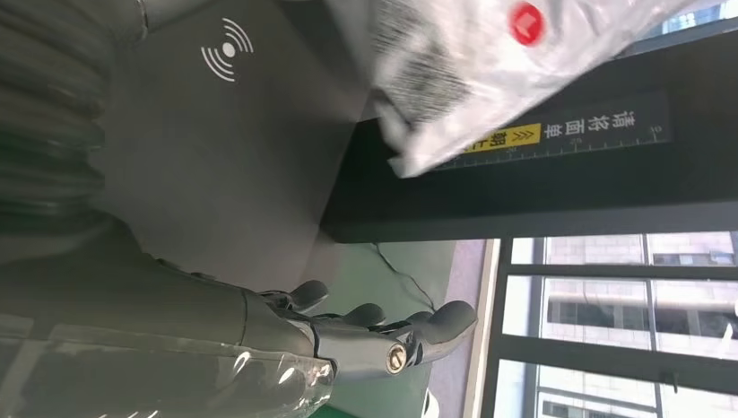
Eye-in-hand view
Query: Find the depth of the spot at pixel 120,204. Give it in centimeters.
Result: 23.1
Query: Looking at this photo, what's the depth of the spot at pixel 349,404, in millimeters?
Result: 421
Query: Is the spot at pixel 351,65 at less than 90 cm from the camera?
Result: yes
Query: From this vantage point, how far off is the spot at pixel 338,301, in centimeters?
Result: 41.1
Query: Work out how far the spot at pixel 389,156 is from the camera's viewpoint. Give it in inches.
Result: 14.4
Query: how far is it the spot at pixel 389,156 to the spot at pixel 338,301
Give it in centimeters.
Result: 16.4
